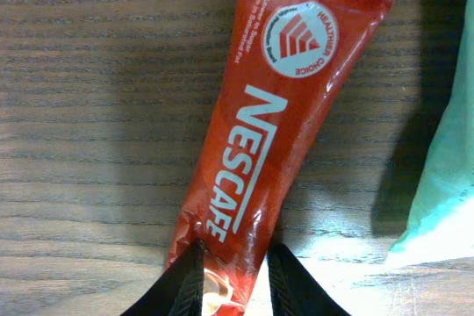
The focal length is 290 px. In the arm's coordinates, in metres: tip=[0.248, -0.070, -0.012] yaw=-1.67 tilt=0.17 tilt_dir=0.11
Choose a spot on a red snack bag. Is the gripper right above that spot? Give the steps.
Red snack bag: pixel (300, 39)
Going straight down, the gripper lands at: (231, 259)
Error right in the image ≈ 0.015 m
Error up in the image ≈ 0.067 m
Image right, in the arm's axes = (cos(yaw), sin(yaw)) = (cos(-1.67), sin(-1.67)) = (-0.099, -0.995)
Image up, in the arm's axes = (-sin(yaw), cos(yaw)) = (0.995, -0.099)
Move = error right × image right + error up × image up = 0.015 × (-0.099, -0.995) + 0.067 × (0.995, -0.099) = (0.065, -0.022) m
Goal = tip + move = (0.248, -0.070) + (0.065, -0.022) = (0.313, -0.092) m
Length of the move = √(0.065² + (-0.022)²) = 0.069 m
Lined up (within 0.02 m)? 0.069 ≥ 0.02, so no
